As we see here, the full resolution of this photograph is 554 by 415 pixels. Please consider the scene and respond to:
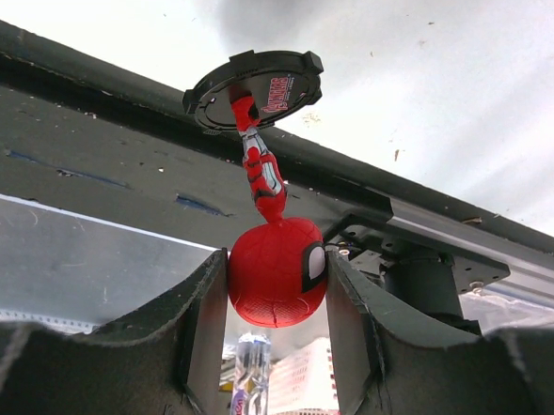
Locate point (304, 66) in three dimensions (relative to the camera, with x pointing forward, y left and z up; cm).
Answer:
(13.9, -1.0, 5.3)

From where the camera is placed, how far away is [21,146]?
0.250 metres

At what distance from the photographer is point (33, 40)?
0.192 m

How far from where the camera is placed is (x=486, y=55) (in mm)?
186

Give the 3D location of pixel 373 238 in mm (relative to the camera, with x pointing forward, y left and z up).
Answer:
(337, -89, -29)

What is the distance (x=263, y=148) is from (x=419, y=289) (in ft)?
0.771

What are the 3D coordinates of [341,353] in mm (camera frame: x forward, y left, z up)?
(98, -18, -40)

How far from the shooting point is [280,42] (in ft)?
0.607

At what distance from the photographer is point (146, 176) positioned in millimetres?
272

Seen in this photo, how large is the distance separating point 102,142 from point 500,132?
10.15 inches

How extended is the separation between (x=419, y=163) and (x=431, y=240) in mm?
109

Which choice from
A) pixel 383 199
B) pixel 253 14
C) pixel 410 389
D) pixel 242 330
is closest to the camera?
pixel 410 389

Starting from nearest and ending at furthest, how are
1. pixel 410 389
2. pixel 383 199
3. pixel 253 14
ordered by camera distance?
pixel 410 389, pixel 253 14, pixel 383 199

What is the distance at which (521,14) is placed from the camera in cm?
16.9

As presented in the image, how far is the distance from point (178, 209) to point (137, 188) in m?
0.037

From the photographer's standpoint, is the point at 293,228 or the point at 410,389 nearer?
the point at 410,389

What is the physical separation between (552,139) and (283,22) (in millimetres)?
188

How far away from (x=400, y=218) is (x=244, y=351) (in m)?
0.396

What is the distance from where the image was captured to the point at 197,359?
0.083 metres

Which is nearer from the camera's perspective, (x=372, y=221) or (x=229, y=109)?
(x=229, y=109)

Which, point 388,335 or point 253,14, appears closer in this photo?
point 388,335

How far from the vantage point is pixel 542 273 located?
38.8 centimetres

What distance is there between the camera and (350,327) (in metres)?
0.086
